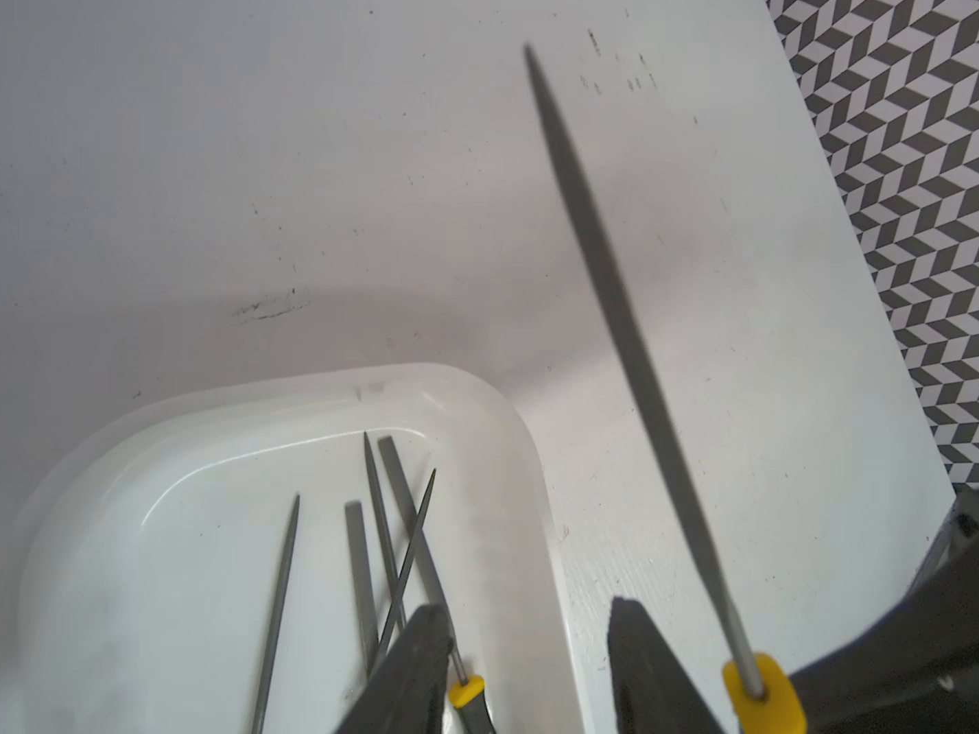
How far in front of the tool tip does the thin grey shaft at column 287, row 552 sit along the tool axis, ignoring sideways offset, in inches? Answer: 3.4 in.
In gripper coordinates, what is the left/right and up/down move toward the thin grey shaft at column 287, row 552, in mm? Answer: 95 mm left, 89 mm down.
